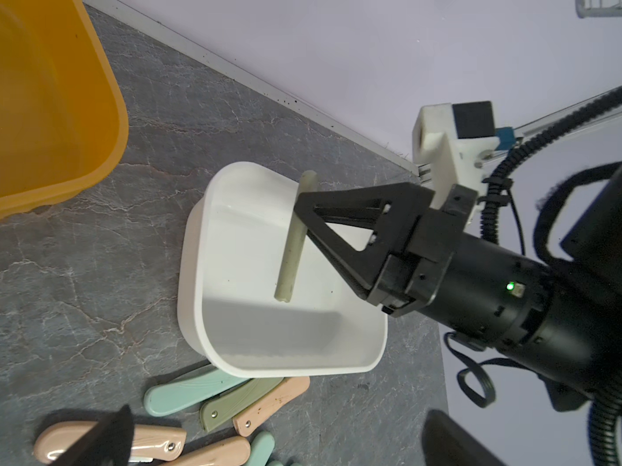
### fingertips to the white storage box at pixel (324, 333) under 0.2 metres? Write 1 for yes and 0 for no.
0

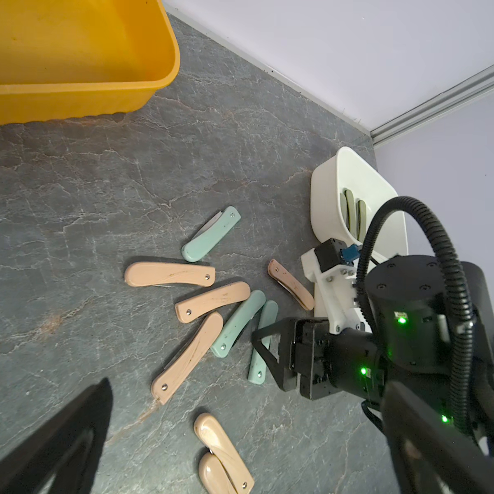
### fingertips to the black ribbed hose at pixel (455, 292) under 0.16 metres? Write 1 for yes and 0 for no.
1

